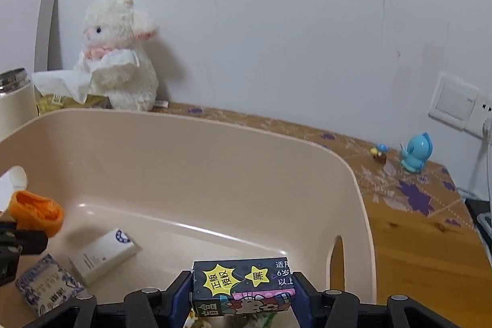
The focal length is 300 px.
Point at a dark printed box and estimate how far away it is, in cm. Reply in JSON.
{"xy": [242, 285], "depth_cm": 12.9}
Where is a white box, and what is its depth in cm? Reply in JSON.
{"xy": [104, 255], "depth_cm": 25.2}
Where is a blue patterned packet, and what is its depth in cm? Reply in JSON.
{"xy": [48, 283], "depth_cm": 20.9}
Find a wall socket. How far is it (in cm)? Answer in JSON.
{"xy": [485, 113], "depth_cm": 42.1}
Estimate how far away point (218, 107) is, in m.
0.56
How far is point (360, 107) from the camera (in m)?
0.50
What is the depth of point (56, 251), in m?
0.26
